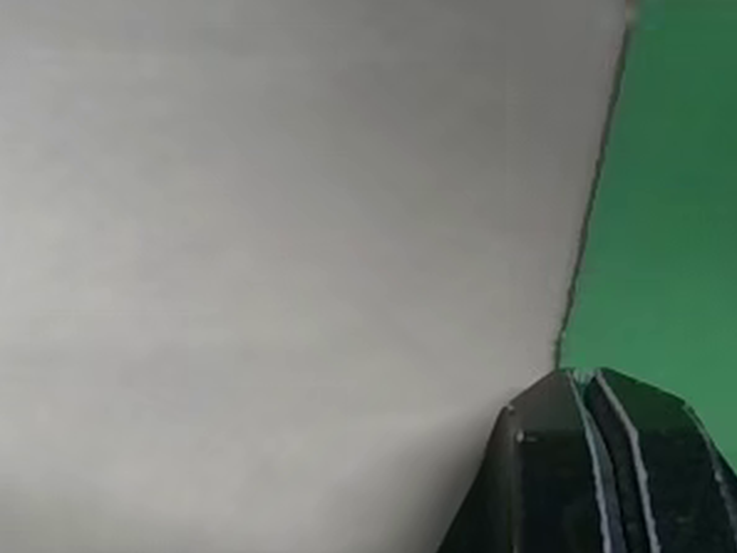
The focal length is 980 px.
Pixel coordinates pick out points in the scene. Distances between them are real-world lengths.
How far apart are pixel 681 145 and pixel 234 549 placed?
0.233 feet

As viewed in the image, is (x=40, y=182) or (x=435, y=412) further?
(x=40, y=182)

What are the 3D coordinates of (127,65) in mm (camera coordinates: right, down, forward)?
(-31, -27, 133)

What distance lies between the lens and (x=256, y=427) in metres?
0.100

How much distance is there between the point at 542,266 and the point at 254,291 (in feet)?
0.105

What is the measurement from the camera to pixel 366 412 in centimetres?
10.0

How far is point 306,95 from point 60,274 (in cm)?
3.7

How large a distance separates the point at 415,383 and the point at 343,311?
1.2 centimetres

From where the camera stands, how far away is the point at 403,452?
97 mm

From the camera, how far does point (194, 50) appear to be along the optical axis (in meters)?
0.134

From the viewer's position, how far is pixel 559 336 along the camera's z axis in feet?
0.341

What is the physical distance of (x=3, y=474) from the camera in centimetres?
10.0

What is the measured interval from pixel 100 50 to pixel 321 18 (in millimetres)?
29

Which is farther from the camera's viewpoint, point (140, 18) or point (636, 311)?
point (140, 18)

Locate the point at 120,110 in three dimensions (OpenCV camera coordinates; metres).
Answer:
(-0.030, -0.021, 0.129)

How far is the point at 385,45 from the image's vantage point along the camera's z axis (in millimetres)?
132

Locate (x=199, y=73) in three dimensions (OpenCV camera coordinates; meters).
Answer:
(-0.021, -0.026, 0.131)

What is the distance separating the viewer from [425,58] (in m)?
0.130

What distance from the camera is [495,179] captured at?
117mm

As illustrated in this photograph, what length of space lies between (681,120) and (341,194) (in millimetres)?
44
